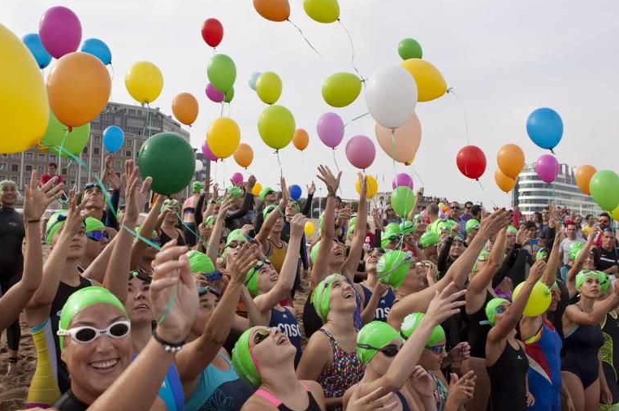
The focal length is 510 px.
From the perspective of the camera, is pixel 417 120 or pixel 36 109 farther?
pixel 417 120

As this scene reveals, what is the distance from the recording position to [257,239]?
17.6ft

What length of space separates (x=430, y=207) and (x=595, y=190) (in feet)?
12.1

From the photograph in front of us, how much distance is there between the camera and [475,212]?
11.3 meters

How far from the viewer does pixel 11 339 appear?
5608mm

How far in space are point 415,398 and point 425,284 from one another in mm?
3085

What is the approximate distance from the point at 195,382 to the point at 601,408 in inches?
179

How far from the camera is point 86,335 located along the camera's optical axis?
5.79 feet

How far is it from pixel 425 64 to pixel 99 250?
15.0 feet

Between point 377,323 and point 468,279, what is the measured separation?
3223 millimetres

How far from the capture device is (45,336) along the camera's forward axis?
9.53 feet

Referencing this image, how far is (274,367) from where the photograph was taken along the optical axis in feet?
8.43

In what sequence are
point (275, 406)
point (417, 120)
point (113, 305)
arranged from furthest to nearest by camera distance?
1. point (417, 120)
2. point (275, 406)
3. point (113, 305)

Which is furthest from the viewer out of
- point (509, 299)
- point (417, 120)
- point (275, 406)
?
point (417, 120)

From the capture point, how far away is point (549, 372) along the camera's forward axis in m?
4.53

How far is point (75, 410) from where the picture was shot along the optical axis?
1.65 m

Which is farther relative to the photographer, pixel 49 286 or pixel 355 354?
pixel 355 354

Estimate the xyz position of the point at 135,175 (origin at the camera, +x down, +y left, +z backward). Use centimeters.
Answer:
(-18, 104, -300)

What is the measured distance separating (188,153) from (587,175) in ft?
26.1

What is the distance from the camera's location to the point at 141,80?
7.88 metres

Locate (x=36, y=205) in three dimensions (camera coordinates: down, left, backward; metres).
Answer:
(0.00, 1.52, -2.77)

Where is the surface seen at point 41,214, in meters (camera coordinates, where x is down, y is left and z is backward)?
(0.05, 1.53, -2.83)
